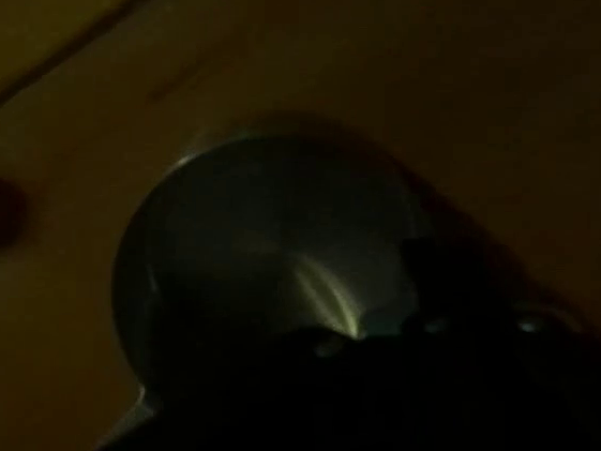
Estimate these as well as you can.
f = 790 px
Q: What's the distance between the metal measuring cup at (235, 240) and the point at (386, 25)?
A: Around 6.0 centimetres, point to point.
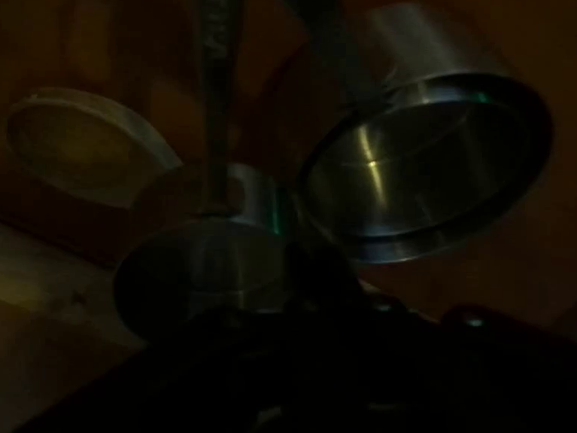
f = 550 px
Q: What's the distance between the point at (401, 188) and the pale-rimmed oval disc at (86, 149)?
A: Around 13.0 centimetres, point to point.
